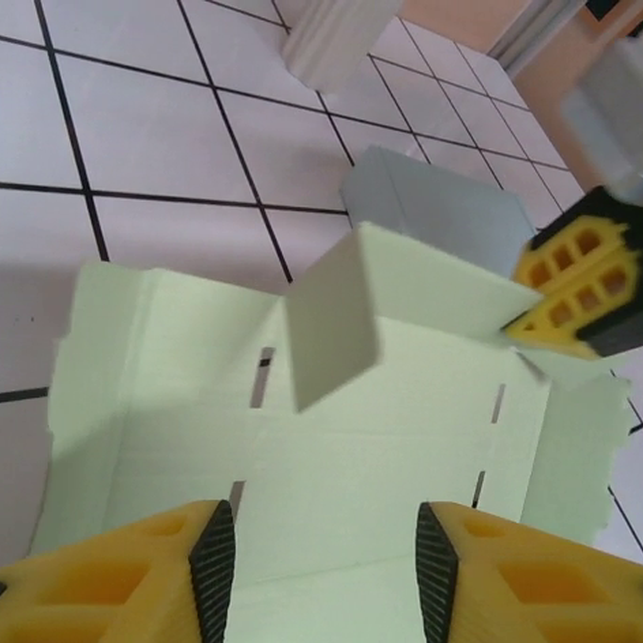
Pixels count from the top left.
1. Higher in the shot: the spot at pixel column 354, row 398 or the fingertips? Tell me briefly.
The spot at pixel column 354, row 398 is higher in the shot.
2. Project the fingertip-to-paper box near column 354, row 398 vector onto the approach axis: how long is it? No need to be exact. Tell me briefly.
Around 4 inches forward.
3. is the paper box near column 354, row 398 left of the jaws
no
